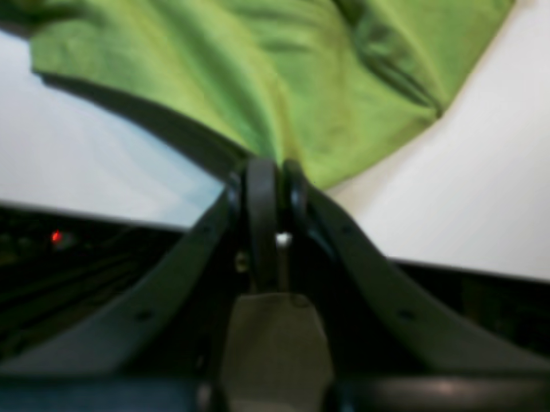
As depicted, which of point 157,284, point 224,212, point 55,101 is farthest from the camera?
point 55,101

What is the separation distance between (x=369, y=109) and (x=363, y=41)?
3.2cm

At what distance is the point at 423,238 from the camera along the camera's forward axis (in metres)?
0.160

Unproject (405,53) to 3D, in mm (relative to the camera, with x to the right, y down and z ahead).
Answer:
(59, -69, 141)

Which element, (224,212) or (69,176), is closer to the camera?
(224,212)

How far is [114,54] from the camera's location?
128mm

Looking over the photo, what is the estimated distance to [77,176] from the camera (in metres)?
0.140

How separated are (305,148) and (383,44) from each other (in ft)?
0.201

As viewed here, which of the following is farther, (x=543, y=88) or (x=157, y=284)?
(x=543, y=88)

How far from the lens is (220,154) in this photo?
0.467 feet

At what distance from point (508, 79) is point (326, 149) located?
4.67 inches

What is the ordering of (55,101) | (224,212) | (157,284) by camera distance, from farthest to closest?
(55,101)
(224,212)
(157,284)

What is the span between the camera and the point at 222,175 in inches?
5.69

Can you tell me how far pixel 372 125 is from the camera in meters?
0.142

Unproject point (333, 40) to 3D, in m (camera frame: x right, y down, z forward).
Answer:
(0.026, -0.075, 0.141)

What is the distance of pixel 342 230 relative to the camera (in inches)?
3.24

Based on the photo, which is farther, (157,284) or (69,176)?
(69,176)

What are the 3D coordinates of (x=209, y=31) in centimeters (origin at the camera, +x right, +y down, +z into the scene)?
(-2.6, -7.0, 12.6)

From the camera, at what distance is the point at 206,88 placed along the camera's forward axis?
0.431 ft

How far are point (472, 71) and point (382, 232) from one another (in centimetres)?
10.0

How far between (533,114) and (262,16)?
0.510 feet

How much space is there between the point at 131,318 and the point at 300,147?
3.83 inches

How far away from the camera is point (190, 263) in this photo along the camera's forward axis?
0.237 ft
